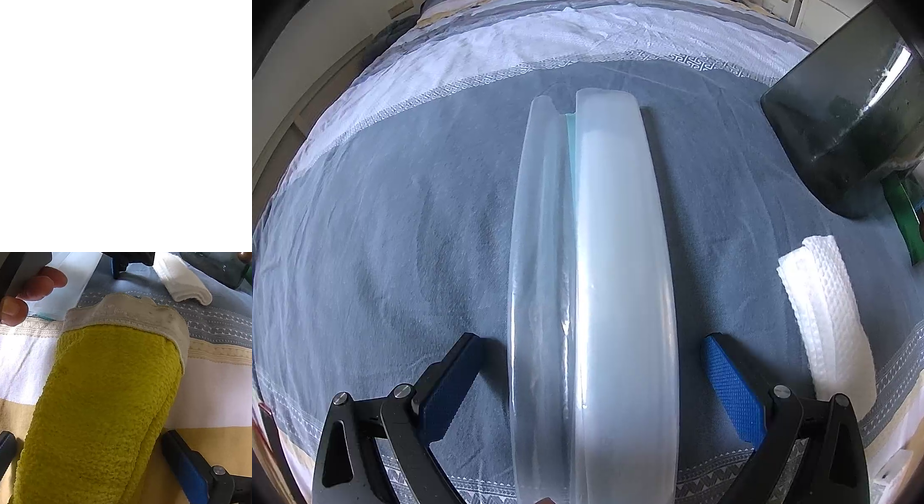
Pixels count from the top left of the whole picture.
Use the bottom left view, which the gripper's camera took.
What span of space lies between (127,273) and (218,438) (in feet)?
0.569

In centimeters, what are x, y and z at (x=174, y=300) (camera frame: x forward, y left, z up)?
(16.0, -5.0, 7.3)

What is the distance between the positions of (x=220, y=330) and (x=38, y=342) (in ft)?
0.517

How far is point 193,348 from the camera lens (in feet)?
0.440

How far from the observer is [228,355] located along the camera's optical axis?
13.6 centimetres

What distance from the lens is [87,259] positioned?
177 millimetres

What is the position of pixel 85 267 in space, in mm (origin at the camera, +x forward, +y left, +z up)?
(166, 38, 119)

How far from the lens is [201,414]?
0.110 meters

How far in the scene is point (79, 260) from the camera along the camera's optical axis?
0.572ft

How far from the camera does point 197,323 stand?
0.149 meters

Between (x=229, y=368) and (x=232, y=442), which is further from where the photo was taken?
(x=229, y=368)

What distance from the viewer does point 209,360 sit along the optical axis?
5.10 inches

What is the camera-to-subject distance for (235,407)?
114 mm

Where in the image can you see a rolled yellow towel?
(103, 415)

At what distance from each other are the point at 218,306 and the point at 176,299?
2.15 inches

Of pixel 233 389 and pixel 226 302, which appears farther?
pixel 226 302

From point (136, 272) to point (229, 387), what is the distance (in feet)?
0.485

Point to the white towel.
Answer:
(179,281)

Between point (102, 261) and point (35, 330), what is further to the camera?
point (102, 261)
